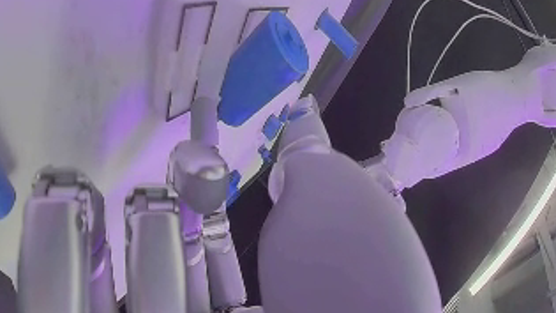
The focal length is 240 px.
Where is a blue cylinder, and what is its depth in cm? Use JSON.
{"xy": [274, 57], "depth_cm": 11.3}
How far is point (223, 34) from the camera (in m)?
0.12
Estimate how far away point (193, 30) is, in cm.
9.6
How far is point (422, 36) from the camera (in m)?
0.51
